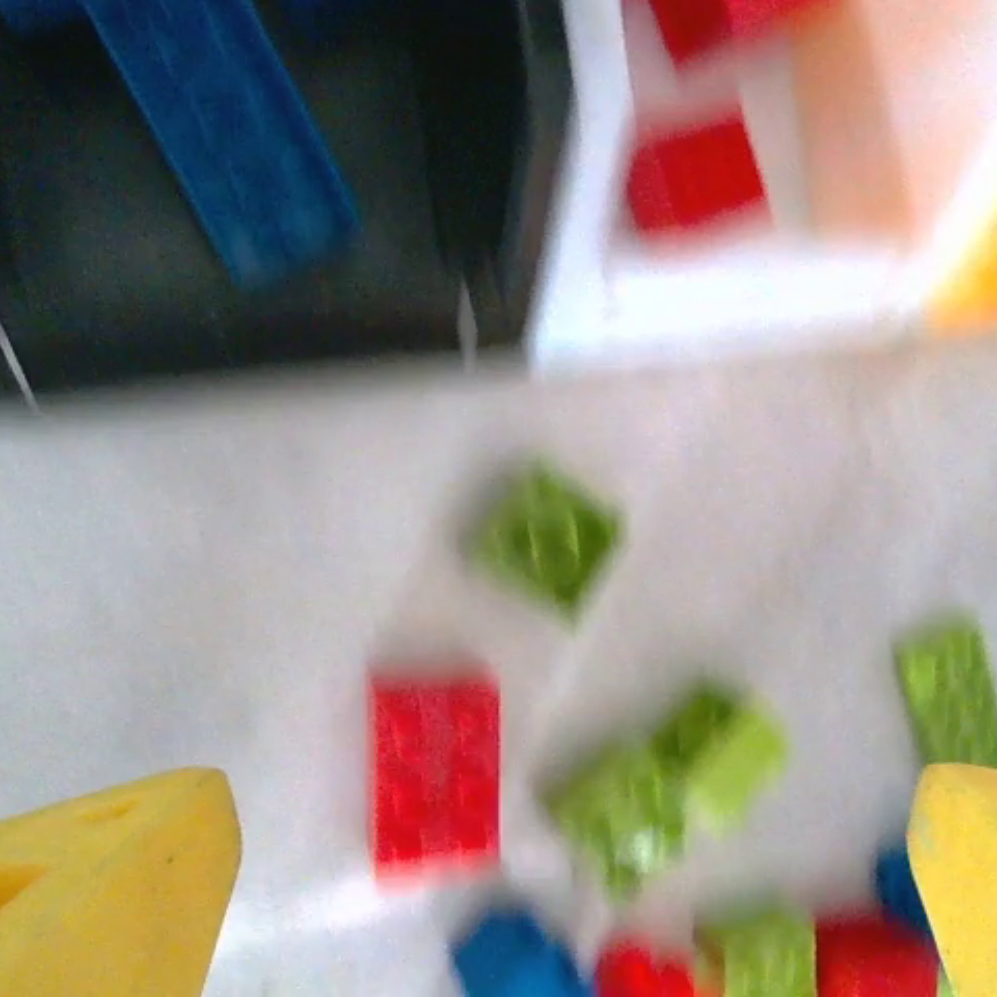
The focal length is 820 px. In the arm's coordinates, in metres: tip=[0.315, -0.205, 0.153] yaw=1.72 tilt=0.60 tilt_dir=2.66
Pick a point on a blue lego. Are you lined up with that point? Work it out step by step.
Blue lego: at (505, 956)
Where the gripper would land if it went straight down: (379, 640)
Gap right in the picture: about 0.029 m
Gap up in the picture: about -0.081 m
Picture right, in the arm's axes = (cos(yaw), sin(yaw)) = (cos(1.72), sin(1.72)) = (-0.149, 0.989)
Picture up, in the arm's axes = (-sin(yaw), cos(yaw)) = (-0.989, -0.149)
Move = gap right * picture right + gap up * picture up = 0.029 * (-0.149, 0.989) + (-0.081) * (-0.989, -0.149) = (0.076, 0.041) m
Goal = tip + move = (0.315, -0.205) + (0.076, 0.041) = (0.391, -0.164) m
Distance to move = sqrt(0.076^2 + 0.041^2) = 0.086 m
Lined up (within 0.02 m)? 0.086 >= 0.02, so no
